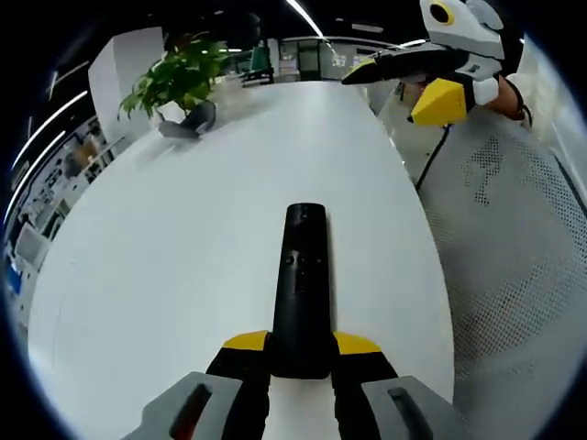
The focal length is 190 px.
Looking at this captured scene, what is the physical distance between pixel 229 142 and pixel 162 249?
0.875 ft

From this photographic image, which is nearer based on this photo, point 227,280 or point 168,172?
point 227,280

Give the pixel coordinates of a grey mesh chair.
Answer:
(514,229)

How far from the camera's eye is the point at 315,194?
0.225 m

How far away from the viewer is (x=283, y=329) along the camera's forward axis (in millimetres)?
107

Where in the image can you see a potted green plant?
(179, 82)

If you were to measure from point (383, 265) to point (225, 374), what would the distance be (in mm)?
149

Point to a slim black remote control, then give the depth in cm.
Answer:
(303, 283), 12.5 cm

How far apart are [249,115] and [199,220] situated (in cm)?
43.5

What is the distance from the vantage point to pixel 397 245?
17.4 centimetres

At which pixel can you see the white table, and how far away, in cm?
(165, 247), 18.7 cm

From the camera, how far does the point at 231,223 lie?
0.204m

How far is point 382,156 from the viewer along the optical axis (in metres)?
0.284

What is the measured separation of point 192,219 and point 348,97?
712 mm

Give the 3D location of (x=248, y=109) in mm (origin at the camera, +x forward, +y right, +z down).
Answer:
(530, -186, -421)

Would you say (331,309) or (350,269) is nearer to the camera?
(331,309)

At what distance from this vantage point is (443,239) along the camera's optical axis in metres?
0.175

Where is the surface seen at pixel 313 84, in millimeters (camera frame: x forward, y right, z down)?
(859, 54, -858)

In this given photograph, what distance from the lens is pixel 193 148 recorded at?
35.9cm

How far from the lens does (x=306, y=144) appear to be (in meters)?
0.314

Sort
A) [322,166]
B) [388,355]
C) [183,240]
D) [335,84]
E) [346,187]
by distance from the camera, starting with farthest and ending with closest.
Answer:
1. [335,84]
2. [322,166]
3. [346,187]
4. [183,240]
5. [388,355]
